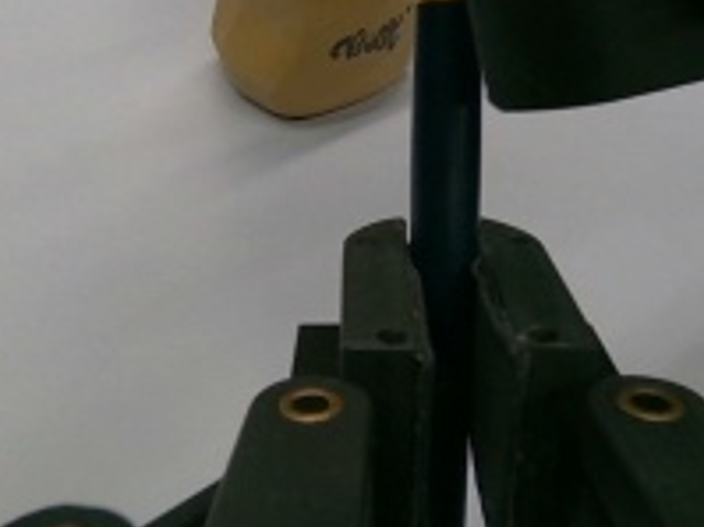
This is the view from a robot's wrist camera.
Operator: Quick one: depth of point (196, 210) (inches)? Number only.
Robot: 10.5
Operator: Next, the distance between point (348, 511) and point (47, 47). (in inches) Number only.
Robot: 12.4
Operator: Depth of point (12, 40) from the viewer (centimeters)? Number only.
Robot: 32.2
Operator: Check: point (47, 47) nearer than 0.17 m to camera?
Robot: nope
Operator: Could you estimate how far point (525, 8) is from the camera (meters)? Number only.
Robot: 0.066
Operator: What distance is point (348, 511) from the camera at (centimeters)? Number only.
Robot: 5.5
